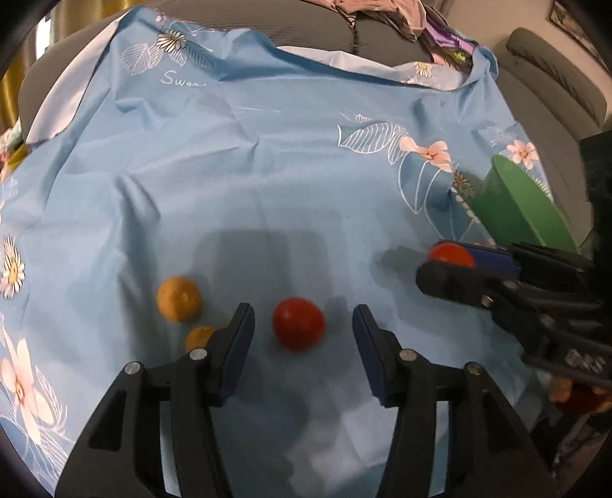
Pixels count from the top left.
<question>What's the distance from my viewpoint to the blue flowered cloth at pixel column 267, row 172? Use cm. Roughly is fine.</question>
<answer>19 cm.</answer>
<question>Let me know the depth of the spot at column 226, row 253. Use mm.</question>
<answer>150 mm.</answer>
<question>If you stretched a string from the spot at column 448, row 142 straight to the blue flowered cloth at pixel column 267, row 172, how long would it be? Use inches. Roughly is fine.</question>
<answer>15 in.</answer>
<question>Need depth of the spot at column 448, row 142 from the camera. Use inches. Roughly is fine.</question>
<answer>14 in.</answer>
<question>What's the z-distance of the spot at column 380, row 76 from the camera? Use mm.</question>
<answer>403 mm.</answer>
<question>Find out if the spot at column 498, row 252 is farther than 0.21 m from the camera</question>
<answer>No.</answer>
